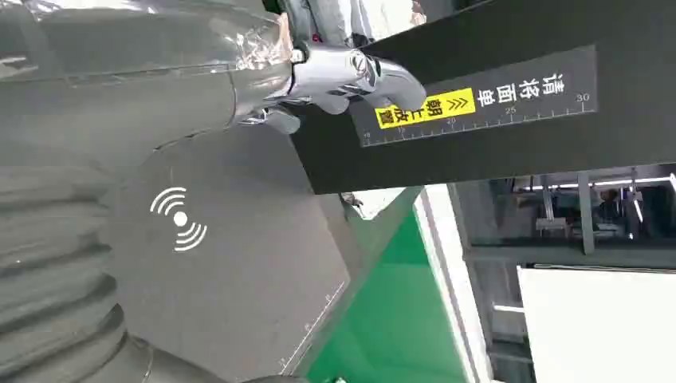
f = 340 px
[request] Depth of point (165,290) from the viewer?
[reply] About 258 mm from the camera.
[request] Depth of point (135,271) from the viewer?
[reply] About 241 mm from the camera.
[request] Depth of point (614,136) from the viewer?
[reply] About 247 mm from the camera.
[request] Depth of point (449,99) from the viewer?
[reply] About 289 mm from the camera.
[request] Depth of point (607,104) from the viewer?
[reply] About 240 mm from the camera.
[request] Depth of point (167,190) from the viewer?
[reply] About 265 mm from the camera.
